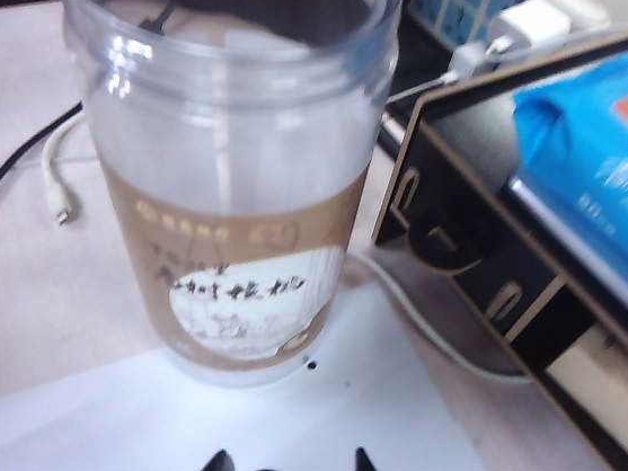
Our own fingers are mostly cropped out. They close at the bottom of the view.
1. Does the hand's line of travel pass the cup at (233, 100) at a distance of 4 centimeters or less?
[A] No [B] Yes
A
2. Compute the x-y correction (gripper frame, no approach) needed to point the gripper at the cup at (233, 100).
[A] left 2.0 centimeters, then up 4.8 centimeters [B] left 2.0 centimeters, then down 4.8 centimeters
A
